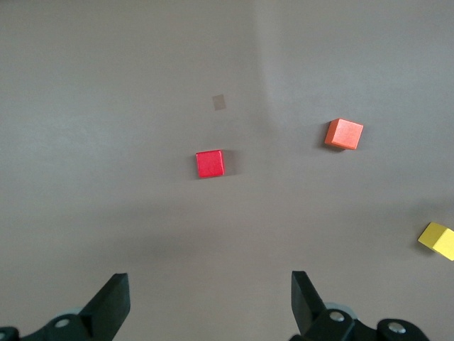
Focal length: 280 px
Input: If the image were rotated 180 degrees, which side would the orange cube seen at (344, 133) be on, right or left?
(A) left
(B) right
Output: A
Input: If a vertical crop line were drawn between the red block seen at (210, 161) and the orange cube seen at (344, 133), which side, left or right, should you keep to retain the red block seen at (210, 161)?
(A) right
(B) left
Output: B
